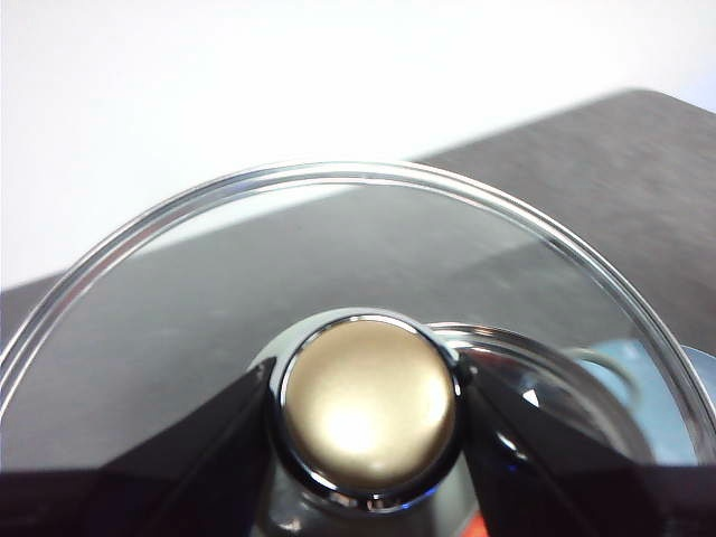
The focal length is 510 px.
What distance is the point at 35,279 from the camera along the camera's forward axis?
0.716m

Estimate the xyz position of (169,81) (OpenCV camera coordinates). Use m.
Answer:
(-0.248, -0.237, 0.642)

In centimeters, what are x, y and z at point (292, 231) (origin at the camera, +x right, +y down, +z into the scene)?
(-11.5, -6.0, 79.1)

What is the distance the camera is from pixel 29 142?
613mm

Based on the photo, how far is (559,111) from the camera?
3.140 feet

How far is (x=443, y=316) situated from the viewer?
622mm

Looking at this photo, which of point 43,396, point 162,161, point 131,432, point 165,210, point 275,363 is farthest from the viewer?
point 162,161

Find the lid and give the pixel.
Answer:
(337, 270)

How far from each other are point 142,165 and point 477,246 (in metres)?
0.472

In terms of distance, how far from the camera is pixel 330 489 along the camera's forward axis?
0.298 feet

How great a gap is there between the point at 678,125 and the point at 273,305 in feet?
2.637

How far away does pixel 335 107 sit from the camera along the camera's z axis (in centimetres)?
76.4

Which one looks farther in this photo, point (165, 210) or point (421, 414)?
point (165, 210)

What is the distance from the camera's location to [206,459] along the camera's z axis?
0.082 metres

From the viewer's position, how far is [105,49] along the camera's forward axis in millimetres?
592

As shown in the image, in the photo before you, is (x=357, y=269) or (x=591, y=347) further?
(x=357, y=269)

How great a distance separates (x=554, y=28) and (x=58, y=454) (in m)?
0.917

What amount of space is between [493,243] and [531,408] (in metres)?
0.642
